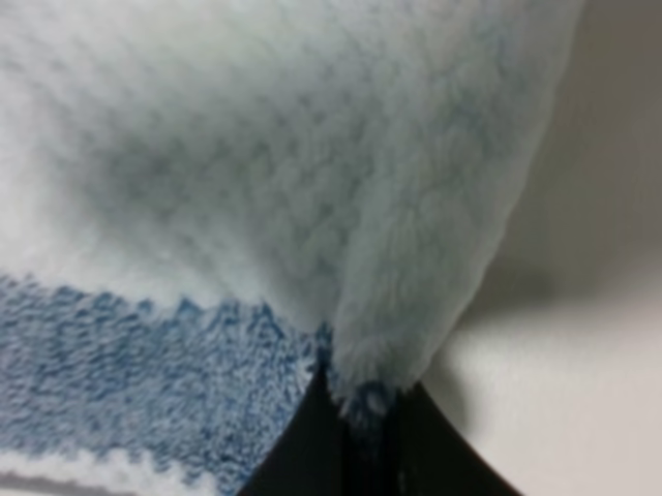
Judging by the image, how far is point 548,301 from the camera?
4.95 inches

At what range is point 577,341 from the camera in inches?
5.03

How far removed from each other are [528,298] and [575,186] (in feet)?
0.079

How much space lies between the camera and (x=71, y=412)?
152 millimetres

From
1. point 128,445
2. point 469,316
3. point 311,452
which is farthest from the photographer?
point 128,445

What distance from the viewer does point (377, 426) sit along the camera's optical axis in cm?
9.2

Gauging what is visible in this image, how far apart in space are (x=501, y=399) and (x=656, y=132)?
0.062m

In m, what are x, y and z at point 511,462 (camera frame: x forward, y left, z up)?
(0.141, -0.040, -0.048)

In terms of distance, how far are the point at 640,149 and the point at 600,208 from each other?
0.040ft

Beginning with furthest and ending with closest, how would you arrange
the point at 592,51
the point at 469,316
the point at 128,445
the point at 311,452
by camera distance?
the point at 128,445, the point at 469,316, the point at 592,51, the point at 311,452

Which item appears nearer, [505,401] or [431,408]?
[431,408]

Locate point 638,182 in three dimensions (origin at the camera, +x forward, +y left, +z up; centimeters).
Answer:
(11.5, -5.6, 1.2)

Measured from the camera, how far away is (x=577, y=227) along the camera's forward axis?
0.119 m

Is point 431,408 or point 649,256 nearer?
point 431,408

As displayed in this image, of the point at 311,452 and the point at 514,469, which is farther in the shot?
the point at 514,469

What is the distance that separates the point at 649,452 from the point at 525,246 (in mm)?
54

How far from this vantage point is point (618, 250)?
120 mm

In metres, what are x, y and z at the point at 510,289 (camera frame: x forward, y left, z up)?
(0.126, -0.036, -0.009)

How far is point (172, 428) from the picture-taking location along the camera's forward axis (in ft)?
0.491

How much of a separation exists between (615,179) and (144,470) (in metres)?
0.125

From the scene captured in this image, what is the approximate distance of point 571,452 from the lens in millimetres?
137

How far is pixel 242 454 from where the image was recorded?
0.147 metres

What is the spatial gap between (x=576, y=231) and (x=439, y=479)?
0.064 meters
